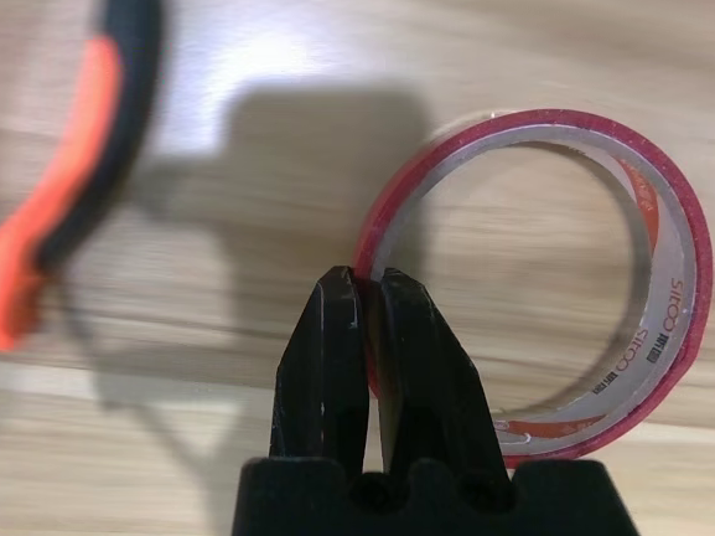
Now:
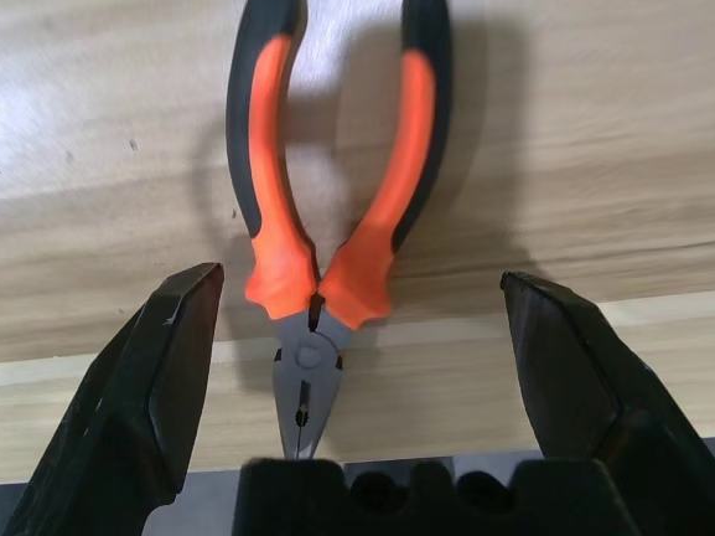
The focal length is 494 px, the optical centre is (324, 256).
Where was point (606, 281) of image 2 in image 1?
hidden
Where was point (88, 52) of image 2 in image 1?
out of view
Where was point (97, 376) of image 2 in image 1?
on the gripper
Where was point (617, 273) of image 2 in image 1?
hidden
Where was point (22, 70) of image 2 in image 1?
out of view
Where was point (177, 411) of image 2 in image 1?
on the gripper
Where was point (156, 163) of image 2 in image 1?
out of view
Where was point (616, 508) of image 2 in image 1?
on the gripper
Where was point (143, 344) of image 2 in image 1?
on the gripper
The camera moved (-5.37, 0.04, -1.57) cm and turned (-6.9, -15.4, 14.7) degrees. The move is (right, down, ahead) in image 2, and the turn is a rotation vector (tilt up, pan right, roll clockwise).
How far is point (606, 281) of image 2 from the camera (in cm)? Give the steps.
Same point in image 1: hidden, so can't triangulate
Depth ≈ 16.1 cm
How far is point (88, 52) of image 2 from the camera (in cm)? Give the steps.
Same point in image 1: out of view, so can't triangulate
Depth ≈ 15.2 cm
